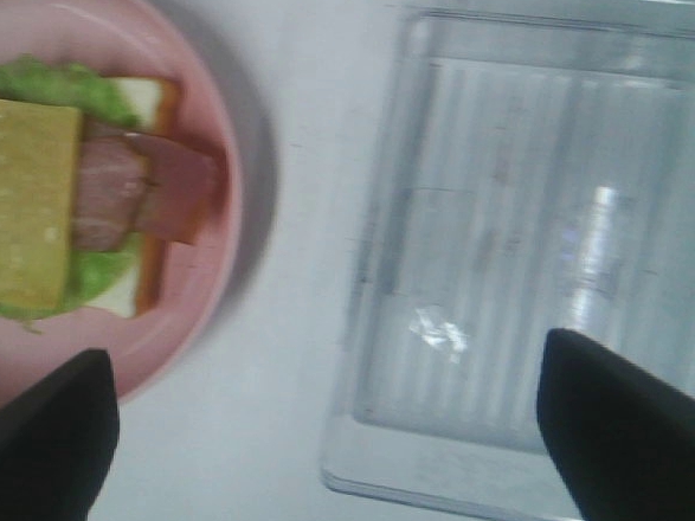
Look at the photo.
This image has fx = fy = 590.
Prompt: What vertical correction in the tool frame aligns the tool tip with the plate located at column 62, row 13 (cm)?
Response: It's 6.6 cm up.

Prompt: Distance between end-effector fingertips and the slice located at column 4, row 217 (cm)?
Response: The gap is 20.0 cm.

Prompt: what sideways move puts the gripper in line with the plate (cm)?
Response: 11.4 cm to the left or so.

